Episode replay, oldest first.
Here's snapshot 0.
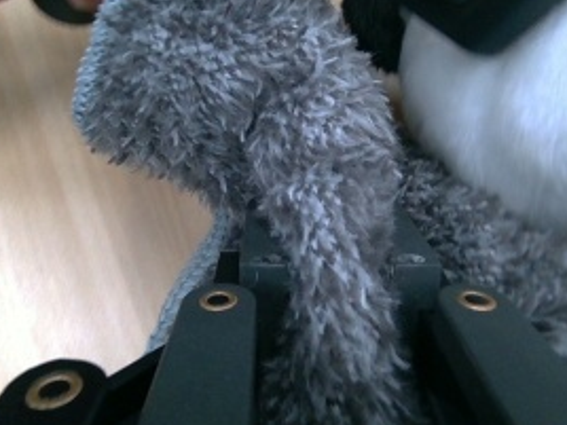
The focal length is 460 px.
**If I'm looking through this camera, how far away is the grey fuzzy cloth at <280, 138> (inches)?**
3.4 in

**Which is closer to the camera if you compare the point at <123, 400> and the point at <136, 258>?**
the point at <123, 400>

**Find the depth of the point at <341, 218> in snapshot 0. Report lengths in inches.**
3.2 in

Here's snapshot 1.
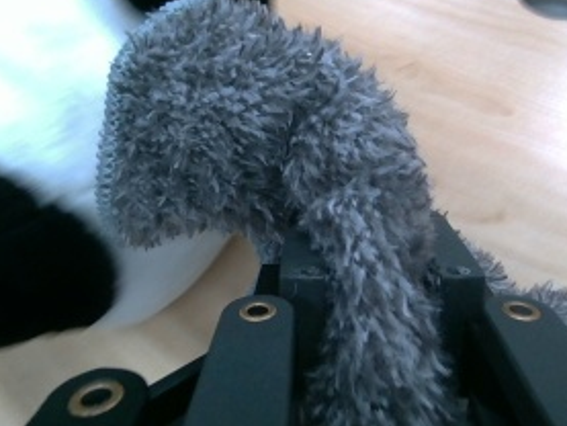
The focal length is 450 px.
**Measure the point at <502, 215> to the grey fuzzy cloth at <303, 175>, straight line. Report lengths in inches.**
5.2 in

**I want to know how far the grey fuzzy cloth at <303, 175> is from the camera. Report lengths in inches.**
3.4 in

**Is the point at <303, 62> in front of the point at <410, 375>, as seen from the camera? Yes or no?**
no

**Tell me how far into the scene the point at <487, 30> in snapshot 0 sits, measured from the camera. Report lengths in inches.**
3.3 in

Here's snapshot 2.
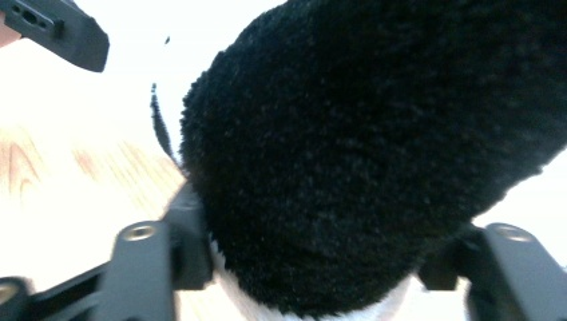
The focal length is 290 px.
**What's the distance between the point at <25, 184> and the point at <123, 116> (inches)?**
3.5 in

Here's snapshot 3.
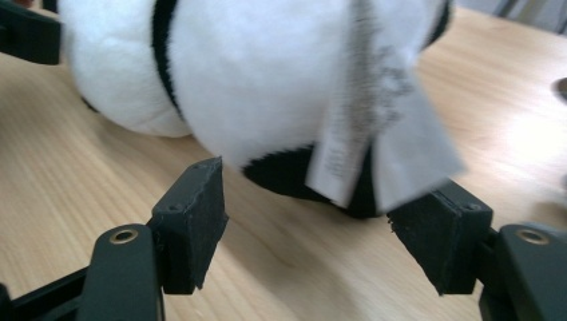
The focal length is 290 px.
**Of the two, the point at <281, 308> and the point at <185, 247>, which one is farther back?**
the point at <281, 308>

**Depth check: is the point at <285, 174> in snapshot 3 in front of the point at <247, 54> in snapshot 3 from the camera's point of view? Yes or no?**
no

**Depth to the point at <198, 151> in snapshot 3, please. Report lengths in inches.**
8.1 in

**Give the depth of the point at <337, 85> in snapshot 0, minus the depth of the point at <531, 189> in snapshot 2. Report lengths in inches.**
-4.8 in

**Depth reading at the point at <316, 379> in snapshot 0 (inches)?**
2.9 in

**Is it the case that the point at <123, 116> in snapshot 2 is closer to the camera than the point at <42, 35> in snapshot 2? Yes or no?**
no

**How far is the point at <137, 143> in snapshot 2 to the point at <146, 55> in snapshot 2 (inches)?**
6.0 in

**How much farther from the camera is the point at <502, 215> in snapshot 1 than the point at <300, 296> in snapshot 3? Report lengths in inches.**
1.5 in

